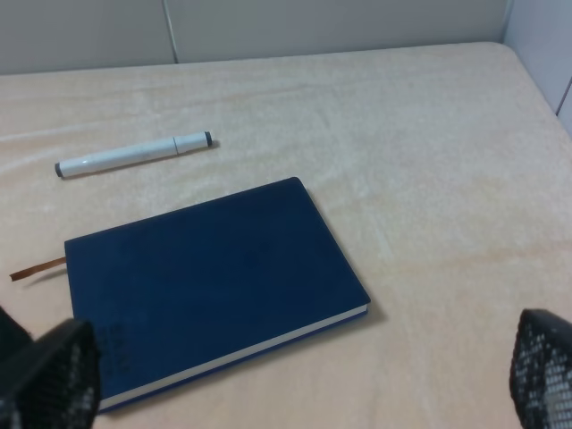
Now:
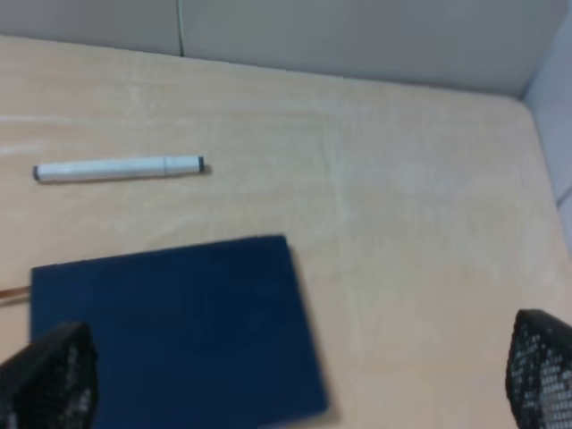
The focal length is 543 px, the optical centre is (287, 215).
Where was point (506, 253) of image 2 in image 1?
[516, 163]
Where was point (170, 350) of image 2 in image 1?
[203, 284]
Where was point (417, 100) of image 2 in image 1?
[402, 59]
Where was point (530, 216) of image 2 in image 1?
[533, 130]
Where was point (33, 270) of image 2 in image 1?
[66, 243]
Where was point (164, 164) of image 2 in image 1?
[174, 142]
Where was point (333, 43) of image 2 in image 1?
[312, 21]
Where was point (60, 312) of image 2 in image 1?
[94, 269]
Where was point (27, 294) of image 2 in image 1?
[63, 265]
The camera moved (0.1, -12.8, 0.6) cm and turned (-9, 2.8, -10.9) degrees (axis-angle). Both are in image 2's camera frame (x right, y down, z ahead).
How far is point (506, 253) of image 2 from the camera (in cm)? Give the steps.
Match in image 1: (516, 163)
Lens distortion: small
With the camera's turn undone = (516, 163) rotated by (9, -2.8, 10.9) degrees = (504, 120)
Disparity in y = 120 − 253 = -133 px
Pixels from centre = 120 − 215 = -95 px
Depth = (focal length × move down − pixels from centre × move ahead) ÷ disparity = (543 × (-12.8) − (-95) × 0.6) ÷ (-133) = (-6950.4 − (-57)) ÷ (-133) = -6893.4 ÷ (-133) = 51.8 cm
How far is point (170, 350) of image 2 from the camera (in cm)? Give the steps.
Match in image 1: (203, 284)
Lens distortion: small
With the camera's turn undone = (203, 284) rotated by (9, -2.8, 10.9) degrees = (173, 179)
Disparity in y = 179 − 350 = -171 px
Pixels from centre = 179 − 215 = -36 px
Depth = (focal length × move down − pixels from centre × move ahead) ÷ disparity = (543 × (-12.8) − (-36) × 0.6) ÷ (-171) = (-6950.4 − (-21.6)) ÷ (-171) = -6928.8 ÷ (-171) = 40.5 cm
